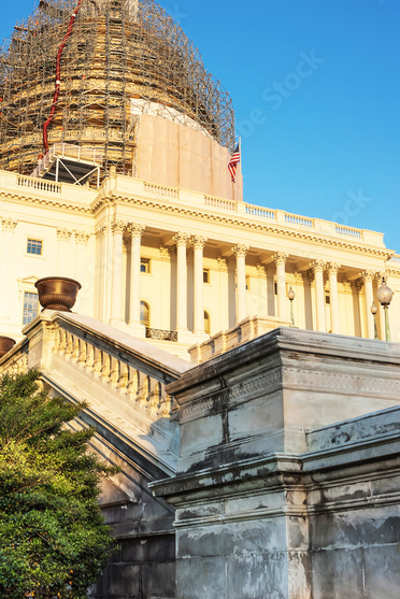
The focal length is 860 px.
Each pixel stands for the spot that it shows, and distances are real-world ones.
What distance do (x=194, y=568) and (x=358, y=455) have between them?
2065 mm

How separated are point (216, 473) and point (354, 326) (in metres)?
59.7

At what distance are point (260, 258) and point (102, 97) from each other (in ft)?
60.1

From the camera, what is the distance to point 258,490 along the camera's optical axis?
6.27 metres

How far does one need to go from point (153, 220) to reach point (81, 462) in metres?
47.9

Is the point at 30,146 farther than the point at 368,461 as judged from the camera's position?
Yes

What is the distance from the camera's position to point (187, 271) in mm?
59913

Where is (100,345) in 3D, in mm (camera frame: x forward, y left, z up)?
(13105, 1521, -705)

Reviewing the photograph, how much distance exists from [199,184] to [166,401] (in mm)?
55902

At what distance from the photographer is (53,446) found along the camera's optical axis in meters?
8.49

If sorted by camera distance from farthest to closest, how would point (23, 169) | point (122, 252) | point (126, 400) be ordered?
point (23, 169), point (122, 252), point (126, 400)

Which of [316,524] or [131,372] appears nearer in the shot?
[316,524]

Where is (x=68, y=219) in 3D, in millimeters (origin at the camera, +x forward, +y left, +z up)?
(55833, 8599, 5199)

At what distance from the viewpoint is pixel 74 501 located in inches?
312

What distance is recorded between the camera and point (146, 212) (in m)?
55.7

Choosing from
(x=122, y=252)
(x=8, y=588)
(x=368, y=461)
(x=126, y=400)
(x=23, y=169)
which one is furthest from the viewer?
(x=23, y=169)

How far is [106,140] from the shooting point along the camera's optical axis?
210 ft

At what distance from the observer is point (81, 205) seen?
56.3 m

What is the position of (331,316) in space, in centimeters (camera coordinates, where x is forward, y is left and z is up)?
(6283, -959, -124)

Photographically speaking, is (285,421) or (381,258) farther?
(381,258)

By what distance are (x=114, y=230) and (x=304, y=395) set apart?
160 feet

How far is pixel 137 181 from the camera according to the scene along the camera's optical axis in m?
56.2

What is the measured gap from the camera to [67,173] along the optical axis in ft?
204
